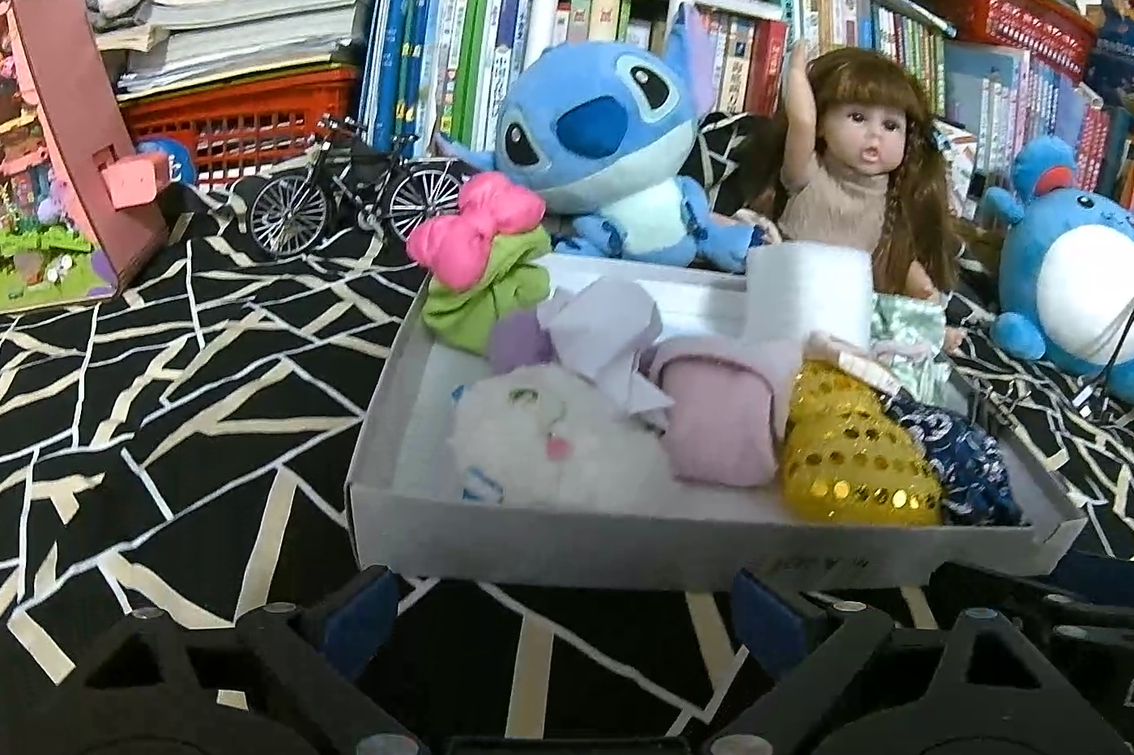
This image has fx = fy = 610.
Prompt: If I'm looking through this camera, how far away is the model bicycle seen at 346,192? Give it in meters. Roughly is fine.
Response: 0.42

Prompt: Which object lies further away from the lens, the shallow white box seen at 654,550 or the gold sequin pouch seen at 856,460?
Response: gold sequin pouch

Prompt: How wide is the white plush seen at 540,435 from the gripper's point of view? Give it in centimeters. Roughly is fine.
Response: 7

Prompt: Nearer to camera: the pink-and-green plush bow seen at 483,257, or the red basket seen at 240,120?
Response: pink-and-green plush bow

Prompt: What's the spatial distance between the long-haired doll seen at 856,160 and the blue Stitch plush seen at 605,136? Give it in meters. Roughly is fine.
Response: 0.20

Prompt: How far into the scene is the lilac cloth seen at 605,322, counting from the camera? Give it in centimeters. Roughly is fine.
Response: 22

